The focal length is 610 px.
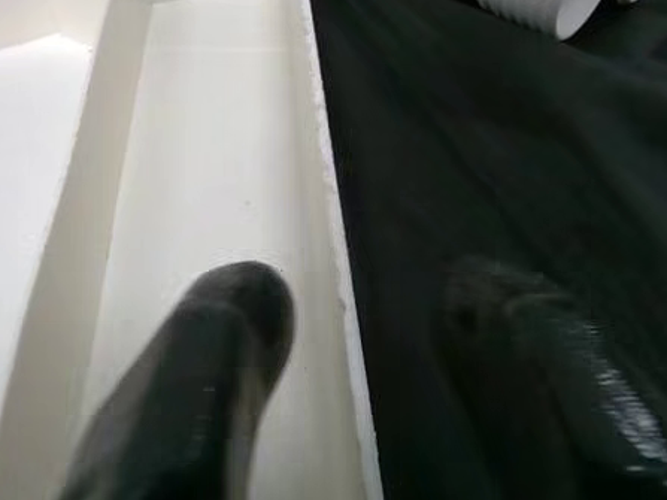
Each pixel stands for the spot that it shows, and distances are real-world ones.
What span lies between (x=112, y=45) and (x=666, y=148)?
184mm

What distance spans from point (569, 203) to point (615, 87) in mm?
61

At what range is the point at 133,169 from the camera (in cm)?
19.0

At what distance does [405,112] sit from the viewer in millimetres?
213

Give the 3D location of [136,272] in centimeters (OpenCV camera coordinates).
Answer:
(-5.4, 0.6, 16.5)

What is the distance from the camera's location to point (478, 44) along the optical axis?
0.778 ft

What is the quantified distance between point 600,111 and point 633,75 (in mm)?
26

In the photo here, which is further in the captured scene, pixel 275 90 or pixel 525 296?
pixel 275 90

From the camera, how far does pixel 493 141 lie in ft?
0.66

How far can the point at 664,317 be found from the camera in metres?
0.16

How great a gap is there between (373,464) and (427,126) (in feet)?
0.48

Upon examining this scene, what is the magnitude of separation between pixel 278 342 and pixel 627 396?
42 mm

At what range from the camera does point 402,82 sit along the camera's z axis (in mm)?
224

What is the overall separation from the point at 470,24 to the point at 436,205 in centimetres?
9.9

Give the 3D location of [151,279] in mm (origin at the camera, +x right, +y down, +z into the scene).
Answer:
(-49, 8, 163)

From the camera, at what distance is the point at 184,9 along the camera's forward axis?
240 millimetres

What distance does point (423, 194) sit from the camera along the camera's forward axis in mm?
186

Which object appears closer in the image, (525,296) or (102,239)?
(525,296)

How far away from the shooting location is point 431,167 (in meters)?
0.19

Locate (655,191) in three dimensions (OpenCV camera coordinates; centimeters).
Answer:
(9.6, -1.7, 18.6)
